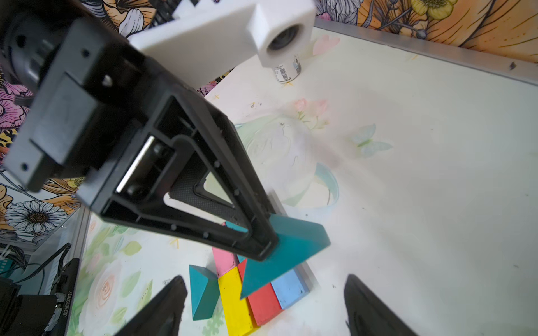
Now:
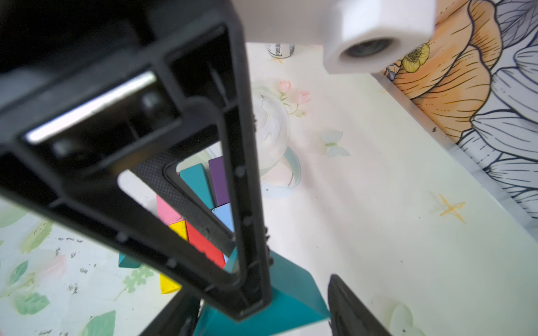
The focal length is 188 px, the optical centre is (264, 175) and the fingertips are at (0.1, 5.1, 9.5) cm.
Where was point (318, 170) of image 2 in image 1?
[356, 175]
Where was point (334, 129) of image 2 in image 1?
[365, 124]
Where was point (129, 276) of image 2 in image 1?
[205, 326]
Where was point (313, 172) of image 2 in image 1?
[352, 180]
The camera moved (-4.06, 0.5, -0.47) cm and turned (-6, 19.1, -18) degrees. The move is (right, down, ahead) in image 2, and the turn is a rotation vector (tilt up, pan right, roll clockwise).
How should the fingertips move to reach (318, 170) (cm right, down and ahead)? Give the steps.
Match in image 1: (356, 175)
Lens distortion: small
With the camera's turn undone = (356, 175) rotated by (6, -19.1, 18) degrees = (287, 173)
Disparity in x = 287 − 318 = -31 px
Pixels from centre = 287 − 264 = 23 px
Depth = (focal length × move right − pixels from centre × move ahead) / disparity = (188 × (-4.06) − 23 × (-0.47)) / (-31) = (-763.28 − (-10.81)) / (-31) = -752.47 / (-31) = 24.3 cm
Right of the camera = (x − centre x) × depth / focal length = (318 − 264) × 24.3 / 188 = 7.0 cm
Down from the camera = (y − centre y) × depth / focal length = (170 − 175) × 24.3 / 188 = -0.6 cm
Offset = (right, down, depth) − fingertips = (7.0, -0.6, 24.3) − (0.1, 5.1, 9.5) = (6.9, -5.7, 14.8) cm
Is that point where the fingertips would close? no
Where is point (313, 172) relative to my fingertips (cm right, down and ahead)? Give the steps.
Match in image 1: (352, 180)
Lens distortion: small
With the camera's turn undone = (352, 180) rotated by (6, -19.1, 18) degrees = (282, 176)
Disparity in x = 282 − 313 = -31 px
Pixels from centre = 282 − 264 = 18 px
Depth = (focal length × move right − pixels from centre × move ahead) / disparity = (188 × (-4.06) − 18 × (-0.47)) / (-31) = (-763.28 − (-8.46)) / (-31) = -754.82 / (-31) = 24.3 cm
Right of the camera = (x − centre x) × depth / focal length = (313 − 264) × 24.3 / 188 = 6.3 cm
Down from the camera = (y − centre y) × depth / focal length = (172 − 175) × 24.3 / 188 = -0.4 cm
Offset = (right, down, depth) − fingertips = (6.3, -0.4, 24.3) − (0.1, 5.1, 9.5) = (6.2, -5.5, 14.8) cm
Is that point where the fingertips would close? no
